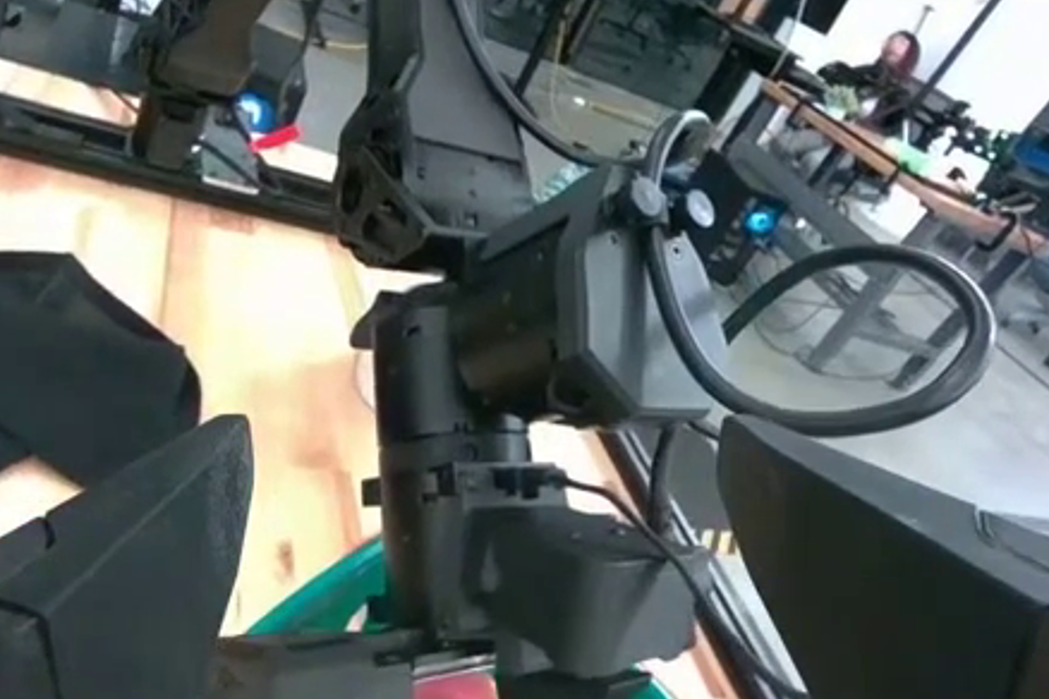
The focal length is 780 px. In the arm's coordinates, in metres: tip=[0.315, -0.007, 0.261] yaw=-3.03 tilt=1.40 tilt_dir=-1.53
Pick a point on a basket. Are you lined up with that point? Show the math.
Basket: at (324, 606)
Where the gripper would land if lowered straight down: below the image
Offset right in the image ≈ 0.017 m
Offset up in the image ≈ 0.107 m
Image right, in the arm's axes = (cos(yaw), sin(yaw)) = (cos(-3.03), sin(-3.03)) = (-0.994, -0.111)
Image up, in the arm's axes = (-sin(yaw), cos(yaw)) = (0.111, -0.994)
Move = offset right × image right + offset up × image up = 0.017 × (-0.994, -0.111) + 0.107 × (0.111, -0.994) = (-0.005, -0.108) m
Target = tip + move = (0.315, -0.007) + (-0.005, -0.108) = (0.310, -0.115) m
Length of the move = √((-0.005)² + (-0.108)²) = 0.108 m
Lined up (within 0.02 m)? 0.108 ≥ 0.02, so no
